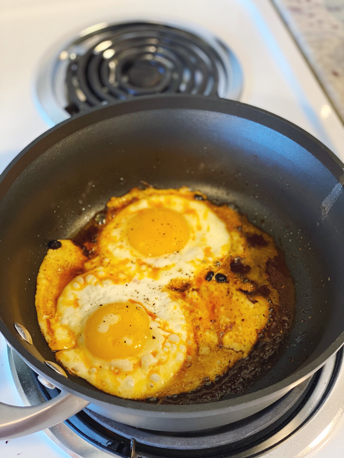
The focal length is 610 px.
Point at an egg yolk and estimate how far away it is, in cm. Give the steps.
Position in the image: (117, 331)
Edges: (85, 343), (148, 319)
Size in pixels = √((148 - 85)² + (343 - 319)²) = 67 px
Physical size ≈ 4.3 cm
Depth = focal length × physical size / size in pixels = 610 × 4.3 / 67 = 39.1 cm
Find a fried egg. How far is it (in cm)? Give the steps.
Position in the image: (157, 295)
Edges: (45, 335), (276, 251)
Size in pixels = √((276 - 45)² + (335 - 251)²) = 246 px
Physical size ≈ 16.5 cm
Depth = focal length × physical size / size in pixels = 610 × 16.5 / 246 = 40.9 cm
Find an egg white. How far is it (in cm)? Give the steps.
Position in the image: (124, 368)
Edges: (60, 296), (177, 370)
Size in pixels = √((177 - 60)² + (370 - 296)²) = 138 px
Physical size ≈ 8.9 cm
Depth = focal length × physical size / size in pixels = 610 × 8.9 / 138 = 39.3 cm
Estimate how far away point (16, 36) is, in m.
0.513
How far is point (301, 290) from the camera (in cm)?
42.1
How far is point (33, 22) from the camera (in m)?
0.522
